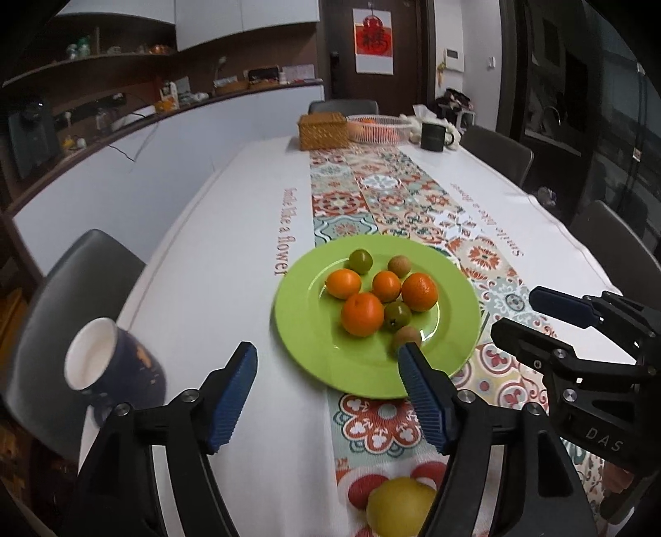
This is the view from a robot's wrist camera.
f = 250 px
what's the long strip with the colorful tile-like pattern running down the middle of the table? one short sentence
It's a patterned table runner, or a printed band on the tablecloth.

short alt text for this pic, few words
Gripper over fruit on a dining table

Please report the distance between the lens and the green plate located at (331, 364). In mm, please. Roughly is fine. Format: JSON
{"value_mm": 211}

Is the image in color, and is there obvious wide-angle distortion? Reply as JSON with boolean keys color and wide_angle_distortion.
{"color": true, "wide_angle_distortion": true}

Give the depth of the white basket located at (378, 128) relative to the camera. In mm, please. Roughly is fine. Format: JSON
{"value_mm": 706}

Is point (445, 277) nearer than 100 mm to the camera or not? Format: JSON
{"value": false}

